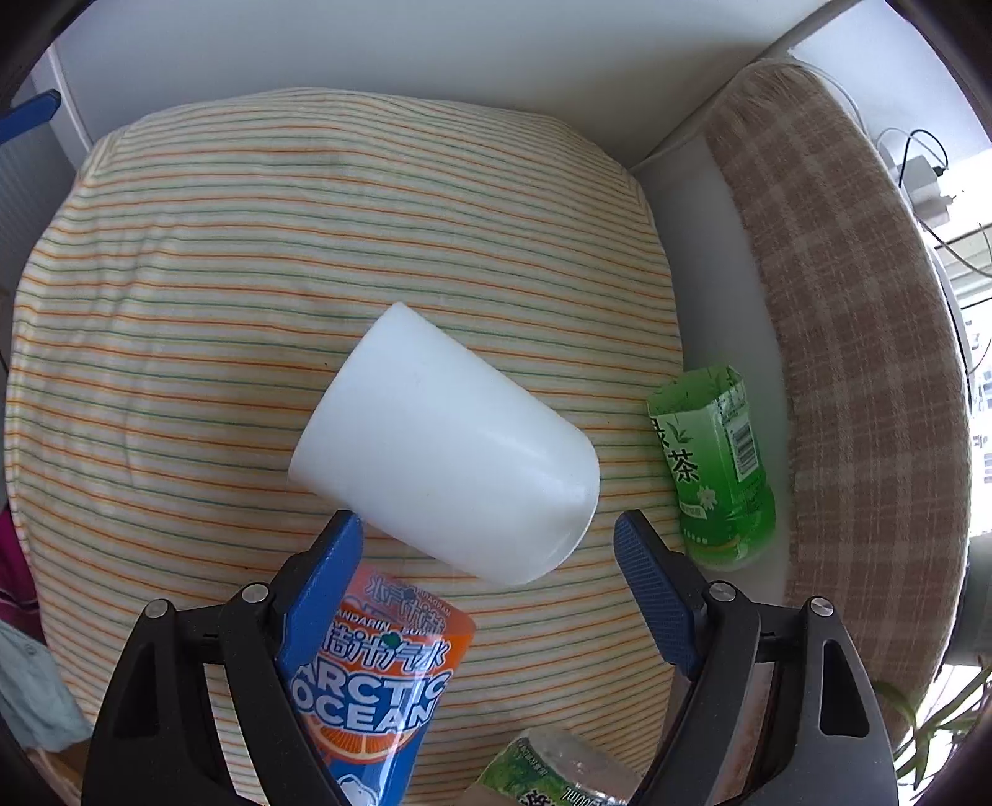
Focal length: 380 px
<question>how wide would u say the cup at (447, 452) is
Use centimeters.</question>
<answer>Close to 6.1 cm.</answer>
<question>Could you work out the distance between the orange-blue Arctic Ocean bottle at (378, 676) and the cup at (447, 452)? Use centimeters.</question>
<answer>Around 7.3 cm, point to point.</answer>
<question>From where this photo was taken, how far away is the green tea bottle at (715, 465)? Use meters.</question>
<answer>Depth: 0.172 m.</answer>
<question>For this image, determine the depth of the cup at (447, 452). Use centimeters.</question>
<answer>10.2 cm or so.</answer>
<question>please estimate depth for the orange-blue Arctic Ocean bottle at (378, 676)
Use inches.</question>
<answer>It's about 3.6 in away.</answer>
